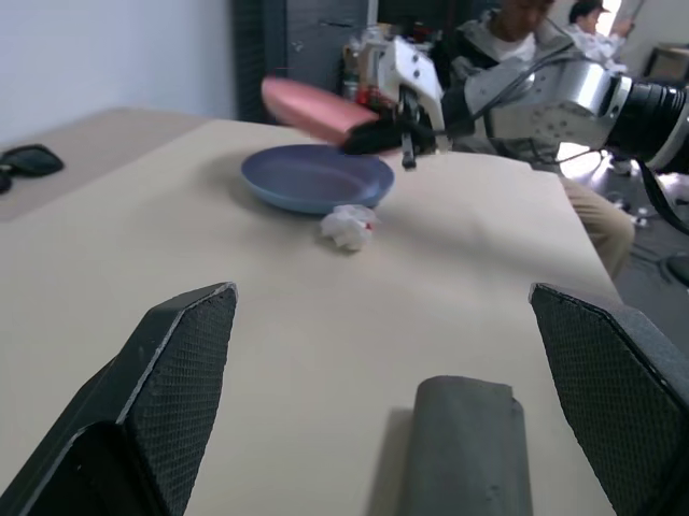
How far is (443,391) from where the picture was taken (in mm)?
236

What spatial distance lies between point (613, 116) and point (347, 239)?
0.250 metres

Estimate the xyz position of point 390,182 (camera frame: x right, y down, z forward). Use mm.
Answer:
(54, -91, 506)

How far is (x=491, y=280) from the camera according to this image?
38.7cm

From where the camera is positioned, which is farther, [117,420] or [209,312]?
[209,312]

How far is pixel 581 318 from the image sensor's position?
80 millimetres

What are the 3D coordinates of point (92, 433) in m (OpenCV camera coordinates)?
(-0.033, 0.023, 0.055)

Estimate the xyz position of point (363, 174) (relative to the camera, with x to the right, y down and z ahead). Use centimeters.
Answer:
(2.4, -10.9, 55.2)

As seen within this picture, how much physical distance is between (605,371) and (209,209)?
1.453ft

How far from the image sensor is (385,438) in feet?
0.794

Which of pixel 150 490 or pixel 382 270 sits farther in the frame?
pixel 382 270

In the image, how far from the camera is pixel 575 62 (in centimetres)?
35.7

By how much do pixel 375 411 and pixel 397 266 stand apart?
6.59 inches

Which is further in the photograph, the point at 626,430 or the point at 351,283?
the point at 351,283

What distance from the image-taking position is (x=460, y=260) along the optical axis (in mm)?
412

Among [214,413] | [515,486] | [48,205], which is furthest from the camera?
[48,205]

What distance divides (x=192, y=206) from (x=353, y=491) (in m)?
0.353

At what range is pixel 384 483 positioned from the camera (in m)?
0.219

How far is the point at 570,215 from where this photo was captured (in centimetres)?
52.2

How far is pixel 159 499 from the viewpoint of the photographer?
6.2 centimetres

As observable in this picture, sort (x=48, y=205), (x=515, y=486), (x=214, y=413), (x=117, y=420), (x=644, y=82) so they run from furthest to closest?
(x=48, y=205), (x=644, y=82), (x=515, y=486), (x=214, y=413), (x=117, y=420)

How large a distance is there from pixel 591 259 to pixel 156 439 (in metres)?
0.464

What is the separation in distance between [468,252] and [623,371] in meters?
0.368
